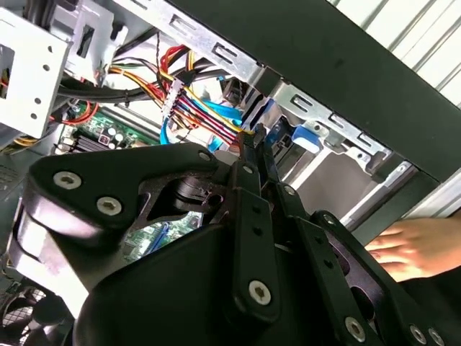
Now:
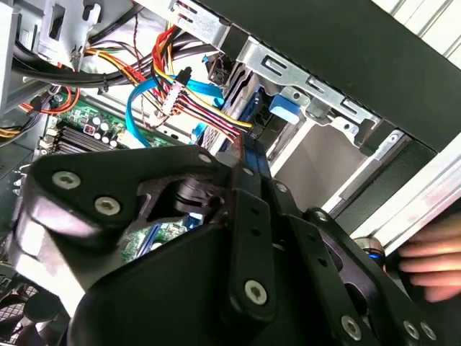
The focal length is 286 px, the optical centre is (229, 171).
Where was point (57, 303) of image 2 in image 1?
[63, 306]
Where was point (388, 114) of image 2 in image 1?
[399, 148]
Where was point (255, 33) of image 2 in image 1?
[287, 75]
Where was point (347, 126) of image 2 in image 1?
[360, 155]
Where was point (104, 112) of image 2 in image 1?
[119, 123]
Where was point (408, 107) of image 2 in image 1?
[417, 143]
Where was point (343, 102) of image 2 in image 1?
[360, 136]
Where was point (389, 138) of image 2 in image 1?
[398, 168]
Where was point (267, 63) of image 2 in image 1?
[295, 100]
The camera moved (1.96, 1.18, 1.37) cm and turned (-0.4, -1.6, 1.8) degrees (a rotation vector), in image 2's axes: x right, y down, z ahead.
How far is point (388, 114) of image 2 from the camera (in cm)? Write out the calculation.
In image 1: (399, 148)
Lens distortion: small
Corrected for the turn = (399, 148) rotated by (0.4, 1.6, -1.8) degrees = (409, 140)
Disparity in y = 140 − 114 = 26 px
Pixels from centre = 140 − 171 = -31 px
Depth = (focal length × move down − pixels from centre × move ahead) / disparity = (286 × 1.18 − (-31) × 1.37) / 26 = (337.48 − (-42.47)) / 26 = 379.95 / 26 = 14.6 cm
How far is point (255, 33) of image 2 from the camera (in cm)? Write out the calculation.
In image 1: (287, 75)
Lens distortion: small
Corrected for the turn = (287, 75) rotated by (0.4, 1.6, -1.8) degrees = (292, 70)
Disparity in x = 292 − 255 = 37 px
Pixels from centre = 292 − 229 = 63 px
Depth = (focal length × move right − pixels from centre × move ahead) / disparity = (286 × 1.96 − 63 × 1.37) / 37 = (560.56 − 86.31) / 37 = 474.25 / 37 = 12.8 cm
